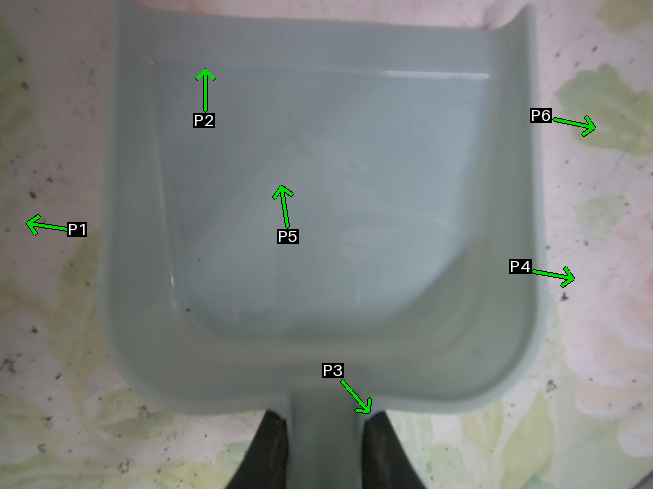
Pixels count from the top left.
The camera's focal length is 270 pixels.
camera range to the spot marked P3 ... 2.9 inches
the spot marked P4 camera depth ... 4.7 inches
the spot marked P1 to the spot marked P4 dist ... 8.4 inches
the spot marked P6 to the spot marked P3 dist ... 5.2 inches
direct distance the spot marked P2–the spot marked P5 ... 1.8 inches
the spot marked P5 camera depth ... 4.0 inches
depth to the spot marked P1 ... 3.8 inches
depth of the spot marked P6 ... 4.3 inches
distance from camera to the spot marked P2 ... 3.7 inches
